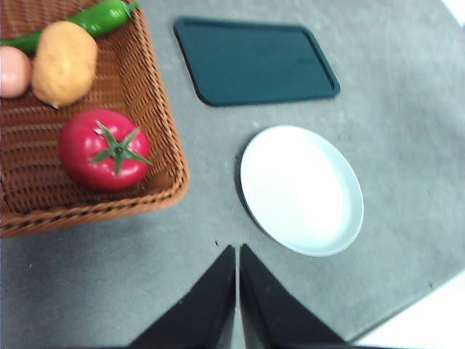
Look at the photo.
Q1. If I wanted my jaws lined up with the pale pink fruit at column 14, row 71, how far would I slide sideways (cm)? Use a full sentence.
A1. The arm's lateral step to align the jaws with the pale pink fruit at column 14, row 71 is 22.3 centimetres to the left.

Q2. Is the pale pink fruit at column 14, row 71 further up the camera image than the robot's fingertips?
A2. Yes.

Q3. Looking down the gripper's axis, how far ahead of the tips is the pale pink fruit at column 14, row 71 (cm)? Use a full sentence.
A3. Ignoring sideways offset, the pale pink fruit at column 14, row 71 is ahead of the fingertips along the approach axis by 23.8 centimetres.

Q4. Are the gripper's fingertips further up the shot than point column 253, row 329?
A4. Yes.

